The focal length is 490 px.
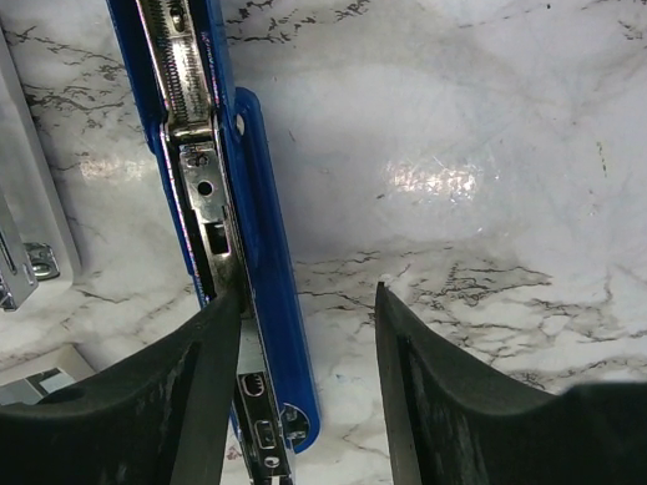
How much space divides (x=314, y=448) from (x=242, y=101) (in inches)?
6.14

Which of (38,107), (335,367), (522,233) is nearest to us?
(38,107)

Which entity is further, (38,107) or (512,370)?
(512,370)

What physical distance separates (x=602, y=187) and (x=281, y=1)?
12.3cm

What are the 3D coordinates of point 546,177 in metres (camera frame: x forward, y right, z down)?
(0.165, 0.076, -0.022)

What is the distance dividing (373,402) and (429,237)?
8.0 cm

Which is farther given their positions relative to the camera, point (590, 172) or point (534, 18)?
point (590, 172)

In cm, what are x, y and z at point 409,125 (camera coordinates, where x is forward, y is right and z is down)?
(15.6, 2.8, -3.7)

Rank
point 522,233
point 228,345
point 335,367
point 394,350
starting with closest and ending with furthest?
point 394,350 < point 228,345 < point 522,233 < point 335,367

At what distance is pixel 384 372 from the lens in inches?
5.08

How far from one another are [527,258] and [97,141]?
154mm

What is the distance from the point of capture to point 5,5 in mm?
138

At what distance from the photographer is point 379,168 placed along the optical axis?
6.40 inches

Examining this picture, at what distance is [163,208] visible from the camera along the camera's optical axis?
167mm

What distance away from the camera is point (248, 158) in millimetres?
151

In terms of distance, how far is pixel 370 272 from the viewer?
180 millimetres

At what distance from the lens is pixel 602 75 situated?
15.0 cm

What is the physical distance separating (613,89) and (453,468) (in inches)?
5.58

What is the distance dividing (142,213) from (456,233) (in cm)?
11.0

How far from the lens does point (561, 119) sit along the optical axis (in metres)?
0.16

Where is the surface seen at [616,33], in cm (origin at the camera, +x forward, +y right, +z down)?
(14.5, 8.9, -6.3)

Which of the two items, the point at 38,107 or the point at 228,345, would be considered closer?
the point at 228,345

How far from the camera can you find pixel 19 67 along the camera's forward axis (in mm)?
145
